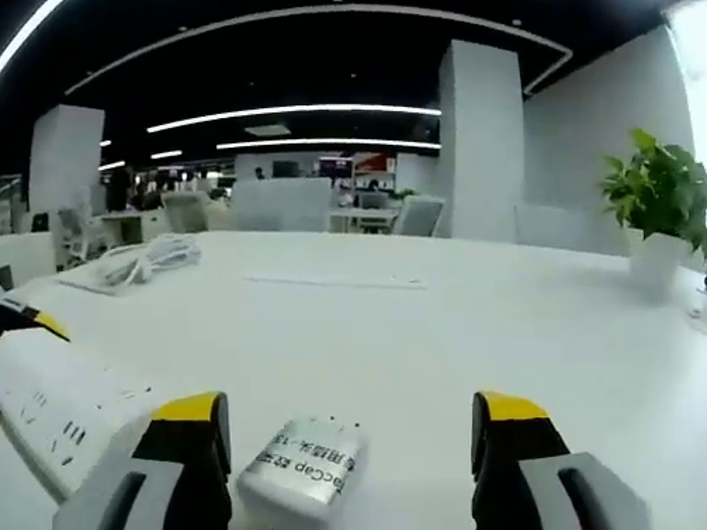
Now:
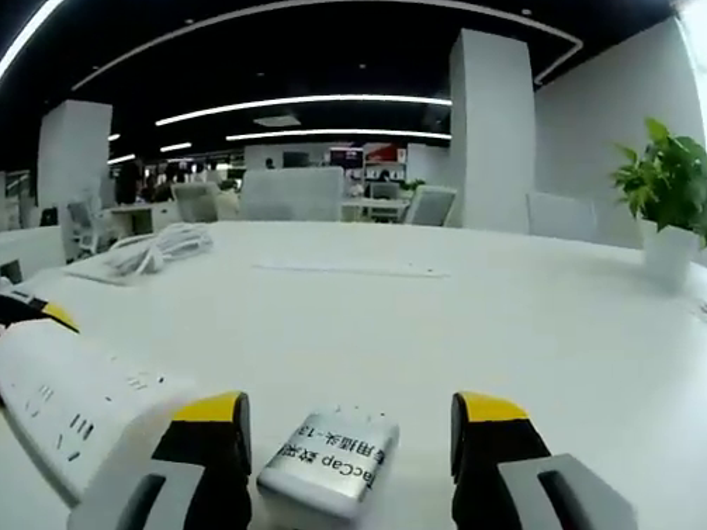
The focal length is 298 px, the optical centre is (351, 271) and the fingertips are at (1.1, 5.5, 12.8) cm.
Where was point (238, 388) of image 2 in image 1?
[217, 389]
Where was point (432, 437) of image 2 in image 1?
[402, 448]
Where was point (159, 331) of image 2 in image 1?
[147, 341]
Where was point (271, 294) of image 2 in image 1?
[257, 306]
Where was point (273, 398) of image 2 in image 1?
[254, 407]
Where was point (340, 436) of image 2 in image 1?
[313, 444]
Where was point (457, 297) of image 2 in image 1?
[441, 308]
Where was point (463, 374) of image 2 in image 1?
[450, 381]
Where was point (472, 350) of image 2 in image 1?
[455, 360]
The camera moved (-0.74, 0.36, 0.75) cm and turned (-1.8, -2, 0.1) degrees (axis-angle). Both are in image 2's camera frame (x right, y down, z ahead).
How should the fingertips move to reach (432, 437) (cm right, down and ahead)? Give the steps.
Match in image 1: (402, 448)
Lens distortion: too large to triangulate
Depth ≈ 13.8 cm
Right of the camera ≈ 4.4 cm
Down from the camera ≈ 8.9 cm
Offset = (right, down, depth) − fingertips = (4.4, 8.9, 13.8) − (1.1, 5.5, 12.8) = (3.3, 3.4, 1.0) cm
If I closed now, would that point be between the fingertips? no
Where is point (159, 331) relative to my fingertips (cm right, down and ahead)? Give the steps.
Match in image 1: (147, 341)
Lens distortion: too large to triangulate
Depth ≈ 23.4 cm
Right of the camera ≈ -18.0 cm
Down from the camera ≈ 5.6 cm
Offset = (right, down, depth) − fingertips = (-18.0, 5.6, 23.4) − (1.1, 5.5, 12.8) = (-19.1, 0.1, 10.6) cm
If I closed now, would that point be between the fingertips? no
